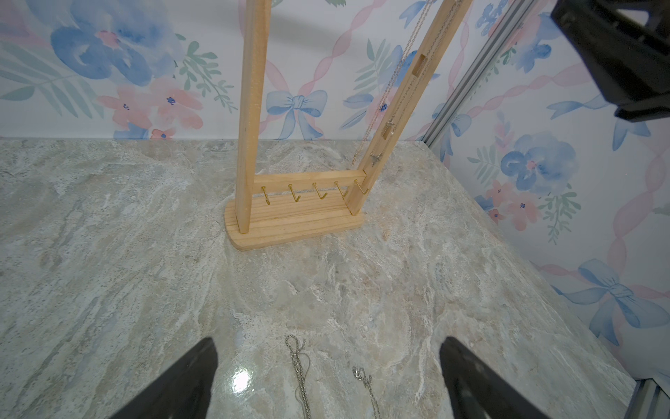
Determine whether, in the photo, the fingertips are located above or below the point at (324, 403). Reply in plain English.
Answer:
The fingertips appear above the point at (324, 403) in the photo.
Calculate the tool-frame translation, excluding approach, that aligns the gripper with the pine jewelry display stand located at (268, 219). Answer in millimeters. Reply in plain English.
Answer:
It's 101 millimetres left and 95 millimetres down.
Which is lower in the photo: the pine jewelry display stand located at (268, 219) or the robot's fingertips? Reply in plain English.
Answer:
The robot's fingertips are lower in the photo.
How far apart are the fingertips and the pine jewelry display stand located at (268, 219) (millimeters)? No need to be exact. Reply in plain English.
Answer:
About 311 millimetres.
